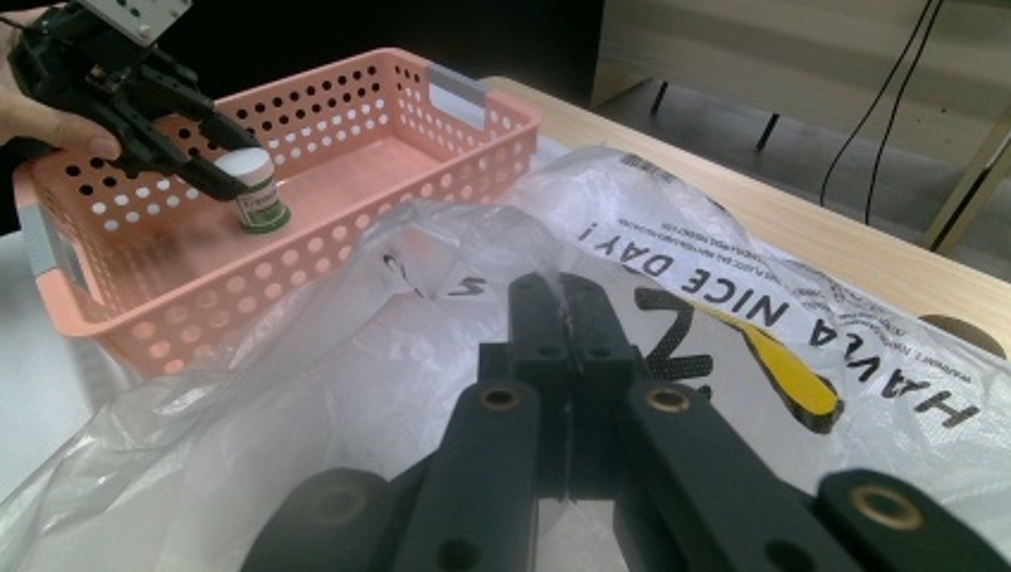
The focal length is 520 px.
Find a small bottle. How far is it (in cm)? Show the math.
Pixel: (246, 163)
Edge pixels: (238, 151), (273, 229)
Size in the image = sqrt((273 - 238)**2 + (229 - 151)**2) = 85 px
Physical size ~ 6.3 cm
Depth = focal length * physical size / size in the image = 520 * 6.3 / 85 = 38.5 cm
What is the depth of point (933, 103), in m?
1.126
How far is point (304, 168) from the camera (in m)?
0.469
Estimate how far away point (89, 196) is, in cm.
37.3
